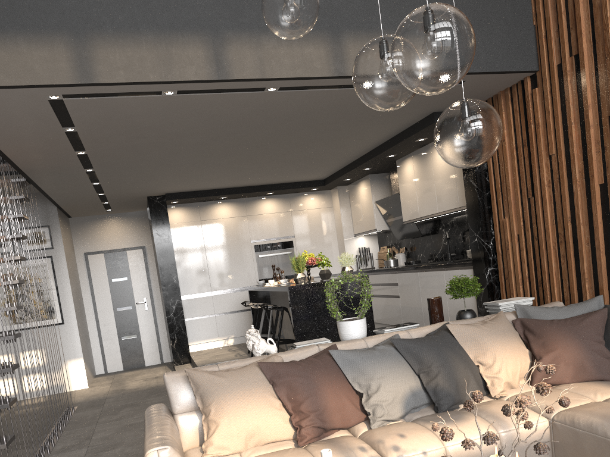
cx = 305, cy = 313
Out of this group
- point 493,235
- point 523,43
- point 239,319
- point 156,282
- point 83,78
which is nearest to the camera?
point 83,78

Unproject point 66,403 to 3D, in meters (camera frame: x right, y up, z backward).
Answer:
(-2.85, -1.08, -6.24)

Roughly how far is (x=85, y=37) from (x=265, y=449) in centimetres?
275

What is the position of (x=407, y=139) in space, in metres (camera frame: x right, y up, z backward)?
(1.11, 1.89, -5.66)

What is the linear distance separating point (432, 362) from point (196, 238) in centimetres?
574

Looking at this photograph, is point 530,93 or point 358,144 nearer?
point 530,93

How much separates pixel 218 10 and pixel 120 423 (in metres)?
3.89

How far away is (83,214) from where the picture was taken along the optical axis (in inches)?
331

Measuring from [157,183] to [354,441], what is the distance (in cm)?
512

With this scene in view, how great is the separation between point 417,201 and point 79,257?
559cm

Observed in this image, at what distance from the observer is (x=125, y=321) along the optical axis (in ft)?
29.1

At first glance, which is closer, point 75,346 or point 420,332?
point 420,332

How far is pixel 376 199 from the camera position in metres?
7.73

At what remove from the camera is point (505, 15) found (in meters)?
4.11

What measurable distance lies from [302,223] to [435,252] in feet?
8.16

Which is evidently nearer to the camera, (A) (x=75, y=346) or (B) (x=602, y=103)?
(B) (x=602, y=103)

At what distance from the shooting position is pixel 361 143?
6026 mm

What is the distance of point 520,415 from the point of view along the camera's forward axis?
1698 mm

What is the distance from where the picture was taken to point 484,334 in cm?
335

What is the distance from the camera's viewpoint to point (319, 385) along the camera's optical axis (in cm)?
295

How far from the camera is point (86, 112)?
3.78m

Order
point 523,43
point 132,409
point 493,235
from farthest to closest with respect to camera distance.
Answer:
point 132,409 → point 493,235 → point 523,43

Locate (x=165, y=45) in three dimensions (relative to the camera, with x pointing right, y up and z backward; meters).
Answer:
(-0.90, 1.74, -3.39)
